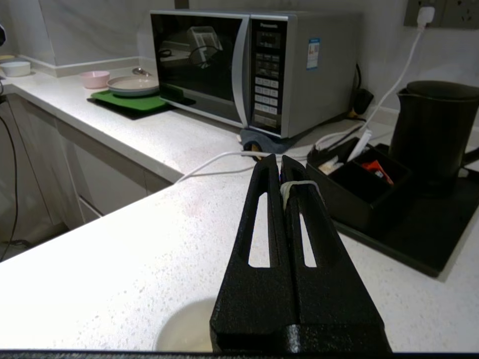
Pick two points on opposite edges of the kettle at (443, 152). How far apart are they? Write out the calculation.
Real span ≈ 19.7 cm
Endpoints: (437, 195), (454, 83)
Span in the image = sqrt((454 - 437)^2 + (195 - 83)^2) = 113 px
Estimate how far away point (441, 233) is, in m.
0.498
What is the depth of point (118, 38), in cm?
150.8
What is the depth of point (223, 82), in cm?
80.6
